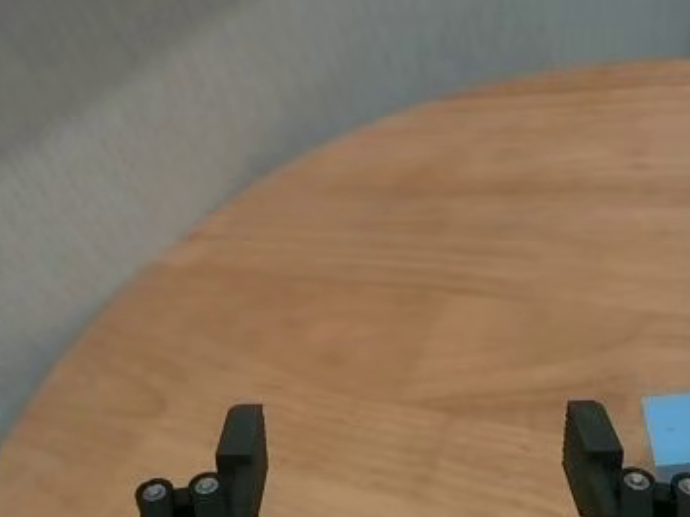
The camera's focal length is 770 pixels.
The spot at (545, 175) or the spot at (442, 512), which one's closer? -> the spot at (442, 512)
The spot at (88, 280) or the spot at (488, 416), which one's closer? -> the spot at (488, 416)
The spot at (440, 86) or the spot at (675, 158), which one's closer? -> the spot at (675, 158)
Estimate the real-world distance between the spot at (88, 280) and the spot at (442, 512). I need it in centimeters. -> roughly 31.0 cm
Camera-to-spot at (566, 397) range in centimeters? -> roughly 34.1 cm
